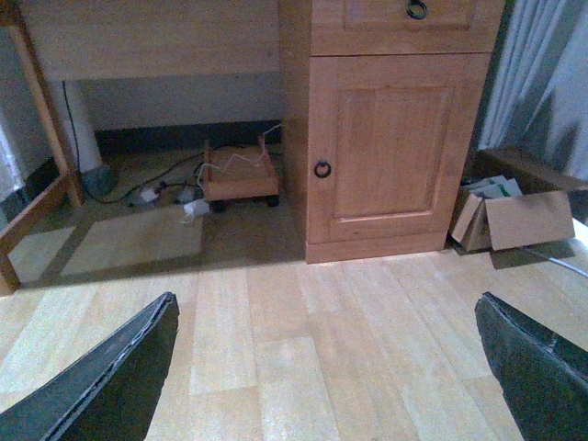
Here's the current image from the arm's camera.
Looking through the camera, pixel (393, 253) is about 104 cm away.
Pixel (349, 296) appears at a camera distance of 90 cm.
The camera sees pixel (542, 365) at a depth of 8 cm.
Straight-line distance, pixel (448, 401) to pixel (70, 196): 128 cm.
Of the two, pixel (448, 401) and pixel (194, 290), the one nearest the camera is pixel (448, 401).
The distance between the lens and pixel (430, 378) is 71 cm.
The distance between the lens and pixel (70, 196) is 125 cm.
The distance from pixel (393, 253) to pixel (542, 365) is 99 cm.
